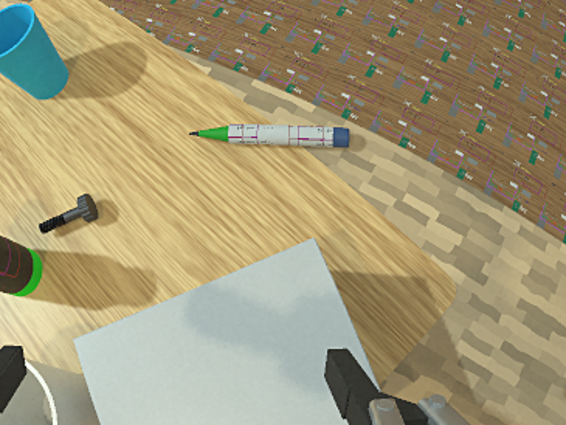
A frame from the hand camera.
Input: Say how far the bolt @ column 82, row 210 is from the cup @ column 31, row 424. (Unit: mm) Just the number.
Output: 180
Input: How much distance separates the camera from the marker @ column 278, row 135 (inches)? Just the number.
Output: 14.7
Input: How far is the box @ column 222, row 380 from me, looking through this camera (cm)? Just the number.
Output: 24.4
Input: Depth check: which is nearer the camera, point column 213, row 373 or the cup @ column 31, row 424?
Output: point column 213, row 373
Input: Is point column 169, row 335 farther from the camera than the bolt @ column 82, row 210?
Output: no
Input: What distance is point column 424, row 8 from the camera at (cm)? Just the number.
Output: 145.4
